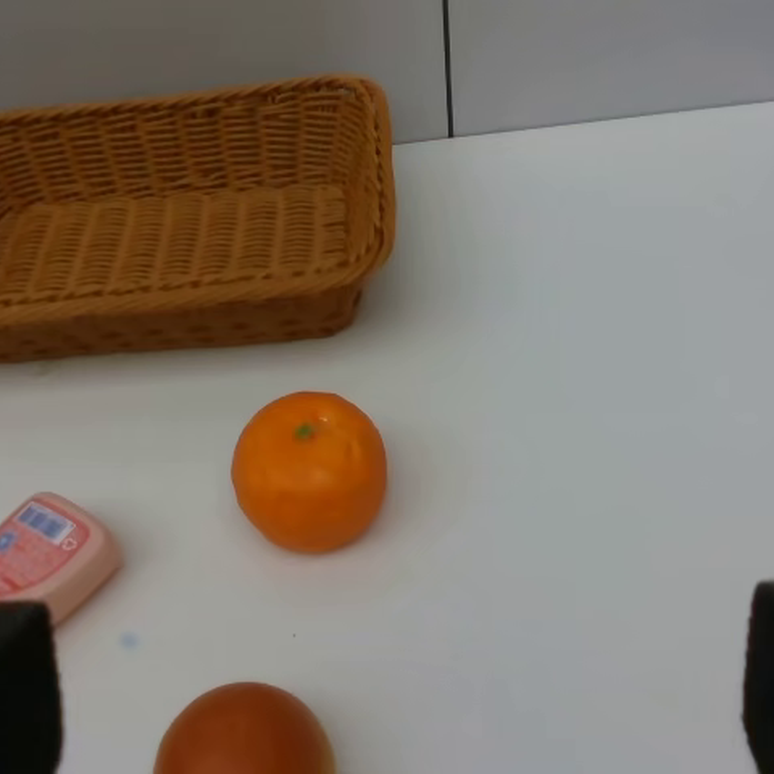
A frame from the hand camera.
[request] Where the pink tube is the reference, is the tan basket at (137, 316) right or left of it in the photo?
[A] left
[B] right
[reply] B
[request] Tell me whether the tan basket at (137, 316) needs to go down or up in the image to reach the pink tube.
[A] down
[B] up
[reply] A
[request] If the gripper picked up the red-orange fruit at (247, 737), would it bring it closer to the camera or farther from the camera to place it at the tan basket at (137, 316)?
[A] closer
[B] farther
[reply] B
